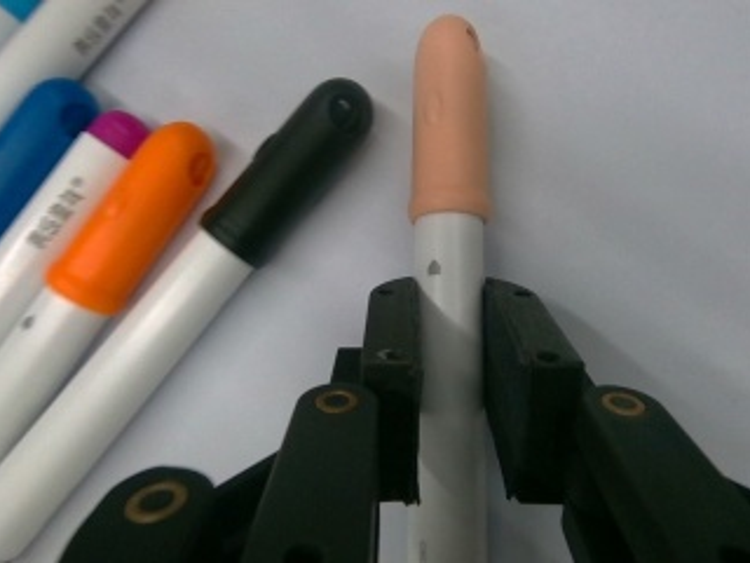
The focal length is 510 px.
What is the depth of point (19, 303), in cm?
11.3
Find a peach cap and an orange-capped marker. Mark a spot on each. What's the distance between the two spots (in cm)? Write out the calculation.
Peach cap: pixel (448, 118), depth ≈ 9.2 cm
Orange-capped marker: pixel (132, 216), depth ≈ 11.3 cm
Gap in the image plane ≈ 7.0 cm
Depth gap = 11.3 - 9.2 = 2.1 cm
Distance = √(gap in the image plane² + depth gap²) = √(7.0² + 2.1²) = 7.3 cm
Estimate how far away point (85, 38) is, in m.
0.126
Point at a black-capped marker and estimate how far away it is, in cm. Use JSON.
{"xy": [289, 172], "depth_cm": 11.1}
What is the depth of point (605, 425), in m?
0.063
